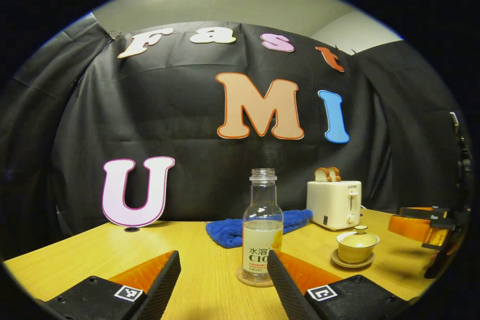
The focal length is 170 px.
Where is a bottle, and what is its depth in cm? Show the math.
Position in the image: (263, 214)
Edge pixels: (242, 225), (283, 229)
Apparent span = sqrt((283 - 242)^2 + (229 - 225)^2) = 41 px
Actual span ≈ 5.6 cm
Depth = focal length * actual span / apparent span = 170 * 5.6 / 41 = 23.2 cm
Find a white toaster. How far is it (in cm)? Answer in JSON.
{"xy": [333, 197], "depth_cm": 40.1}
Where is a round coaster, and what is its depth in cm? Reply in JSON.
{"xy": [244, 281], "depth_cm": 21.9}
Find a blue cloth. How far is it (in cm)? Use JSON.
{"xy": [223, 230], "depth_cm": 40.3}
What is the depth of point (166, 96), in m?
0.559
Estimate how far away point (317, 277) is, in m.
0.084
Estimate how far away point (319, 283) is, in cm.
7.5
